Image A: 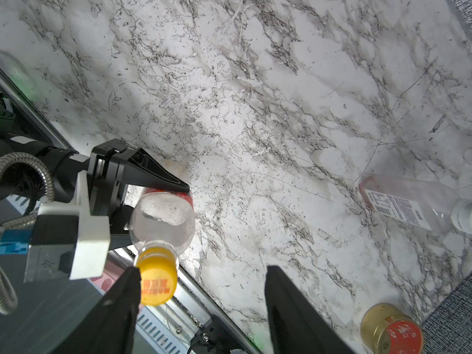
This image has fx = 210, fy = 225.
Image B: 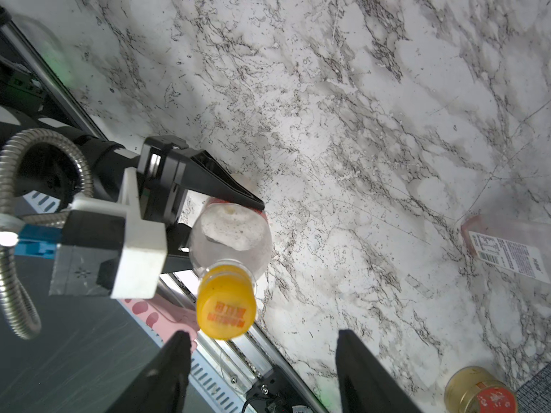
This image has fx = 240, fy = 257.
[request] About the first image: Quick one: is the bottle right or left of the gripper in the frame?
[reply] left
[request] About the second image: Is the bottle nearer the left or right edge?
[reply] right
